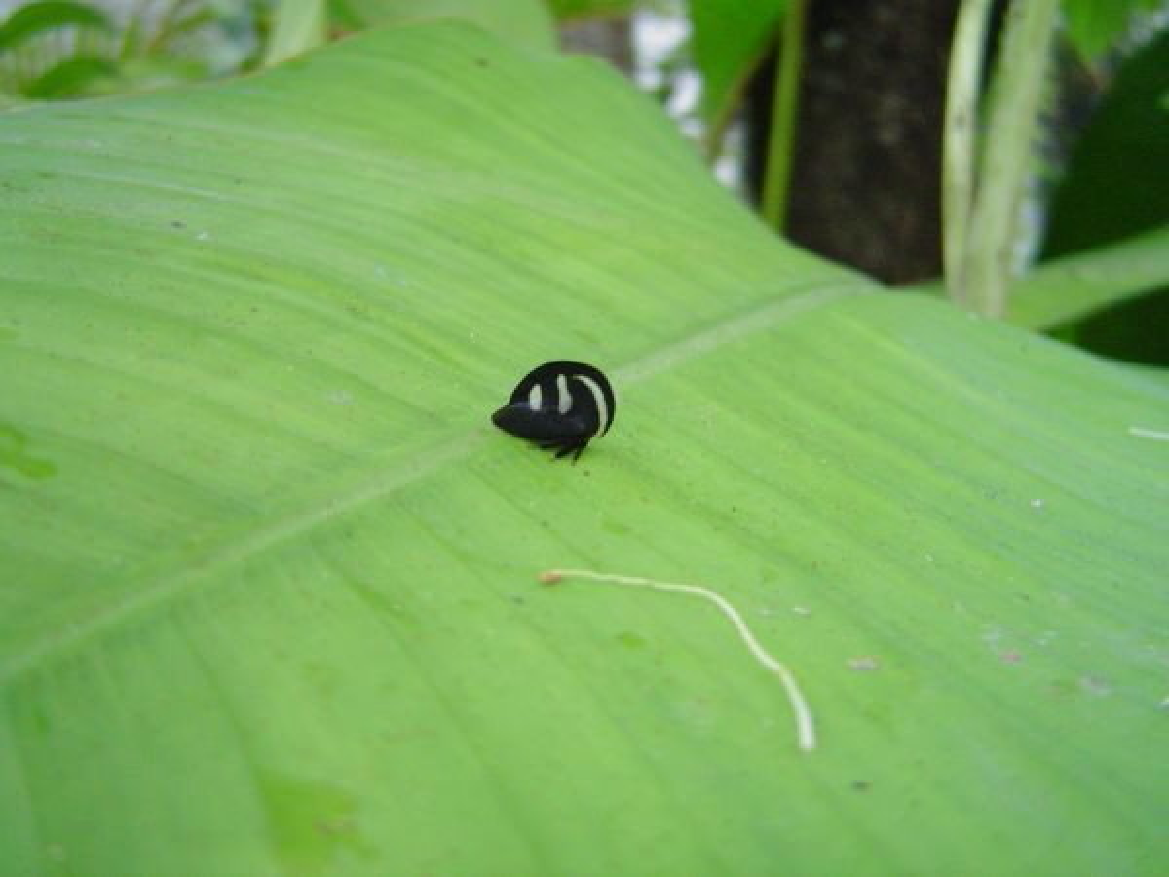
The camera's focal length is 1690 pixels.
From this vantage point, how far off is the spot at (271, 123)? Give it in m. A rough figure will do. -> 0.18m
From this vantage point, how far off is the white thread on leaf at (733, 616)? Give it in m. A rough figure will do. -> 0.13m
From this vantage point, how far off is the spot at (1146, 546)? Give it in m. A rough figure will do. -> 0.15m
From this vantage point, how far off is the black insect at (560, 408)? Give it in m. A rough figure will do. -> 0.14m
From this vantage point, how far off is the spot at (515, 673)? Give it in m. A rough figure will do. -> 0.12m
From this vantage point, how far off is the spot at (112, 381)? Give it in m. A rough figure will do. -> 0.13m
